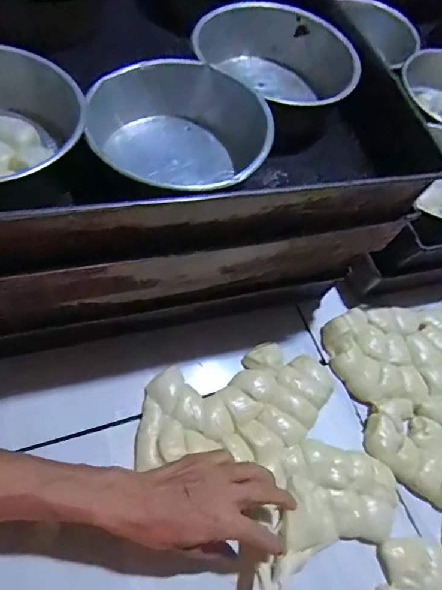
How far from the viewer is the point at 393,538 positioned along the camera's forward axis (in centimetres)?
44.0

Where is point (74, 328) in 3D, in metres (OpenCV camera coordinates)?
(-0.160, 0.038, 0.437)

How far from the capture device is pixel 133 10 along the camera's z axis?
55.9 cm

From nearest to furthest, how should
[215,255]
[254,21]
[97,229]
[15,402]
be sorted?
[97,229] → [215,255] → [15,402] → [254,21]

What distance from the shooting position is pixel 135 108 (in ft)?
1.366

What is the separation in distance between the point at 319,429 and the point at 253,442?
0.259ft

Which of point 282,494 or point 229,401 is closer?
point 282,494

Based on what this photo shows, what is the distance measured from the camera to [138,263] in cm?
34.4

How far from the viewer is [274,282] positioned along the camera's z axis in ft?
1.622

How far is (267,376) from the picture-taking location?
49.3 centimetres

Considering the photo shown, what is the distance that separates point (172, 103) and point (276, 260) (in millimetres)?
179

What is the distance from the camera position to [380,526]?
439 mm

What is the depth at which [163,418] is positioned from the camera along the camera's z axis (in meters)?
0.436

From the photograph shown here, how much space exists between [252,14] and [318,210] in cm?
25.3

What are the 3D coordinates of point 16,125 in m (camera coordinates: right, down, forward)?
(-0.174, -0.140, 0.354)

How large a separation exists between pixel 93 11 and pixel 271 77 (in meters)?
0.219

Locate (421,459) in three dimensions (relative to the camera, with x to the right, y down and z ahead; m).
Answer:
(0.213, 0.185, 0.484)

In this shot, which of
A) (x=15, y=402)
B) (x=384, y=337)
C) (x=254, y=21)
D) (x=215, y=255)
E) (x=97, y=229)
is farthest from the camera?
(x=384, y=337)

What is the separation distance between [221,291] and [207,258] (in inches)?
3.82

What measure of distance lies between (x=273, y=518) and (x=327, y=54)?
496mm

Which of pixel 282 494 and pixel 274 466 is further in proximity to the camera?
pixel 274 466

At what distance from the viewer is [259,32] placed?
0.507m
